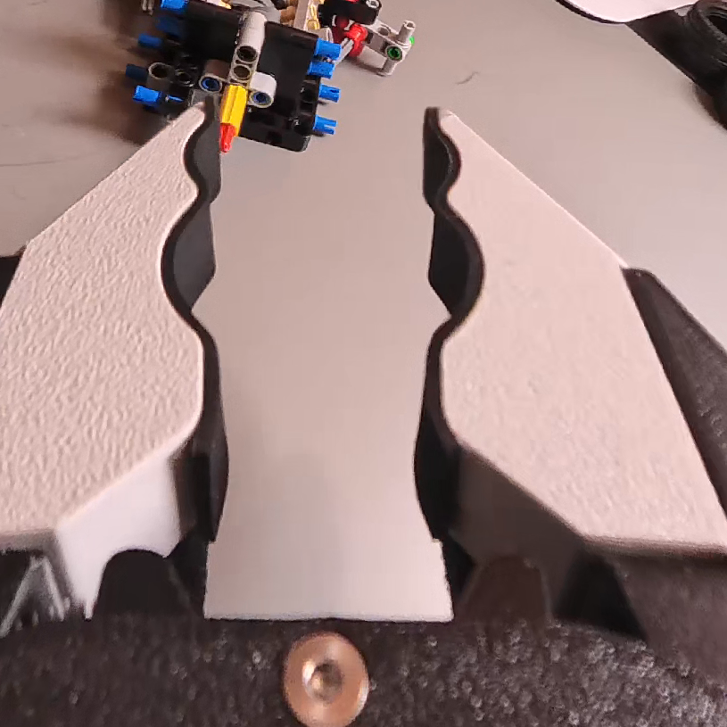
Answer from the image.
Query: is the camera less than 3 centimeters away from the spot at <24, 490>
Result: Nope
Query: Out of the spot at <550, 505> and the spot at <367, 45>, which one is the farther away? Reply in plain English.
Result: Of the spot at <550, 505> and the spot at <367, 45>, the one with the larger depth is the spot at <367, 45>.
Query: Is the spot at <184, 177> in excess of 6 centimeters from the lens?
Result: Yep
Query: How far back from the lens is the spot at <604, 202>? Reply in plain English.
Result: From the viewpoint of this photo, the spot at <604, 202> is 27.0 centimeters away.
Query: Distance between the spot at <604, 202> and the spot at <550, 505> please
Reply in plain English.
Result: As the crow flies, the spot at <604, 202> to the spot at <550, 505> is 22.6 centimeters.
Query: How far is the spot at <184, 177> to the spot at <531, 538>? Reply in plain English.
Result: Between the spot at <184, 177> and the spot at <531, 538>, the distance is 6.8 centimeters.
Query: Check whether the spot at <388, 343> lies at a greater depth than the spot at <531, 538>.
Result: Yep
